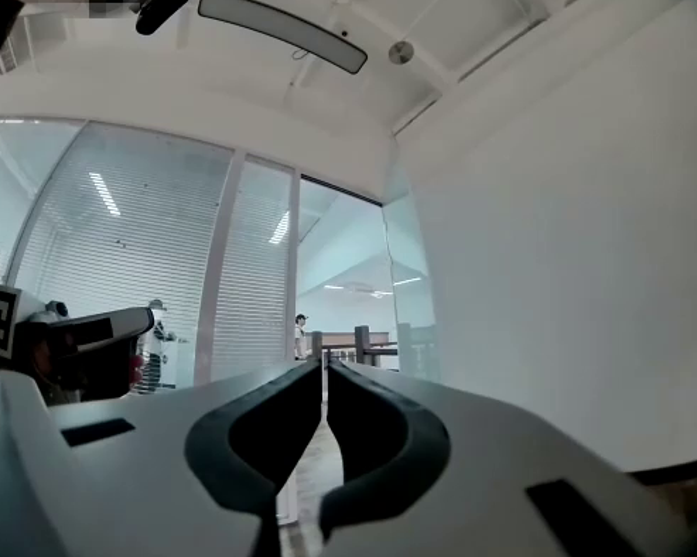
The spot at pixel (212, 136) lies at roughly 3.7 feet from the camera.
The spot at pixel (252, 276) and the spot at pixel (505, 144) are 6.9 feet apart.
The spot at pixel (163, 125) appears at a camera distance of 3.0 feet.
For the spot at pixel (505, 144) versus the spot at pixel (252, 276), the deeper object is the spot at pixel (505, 144).
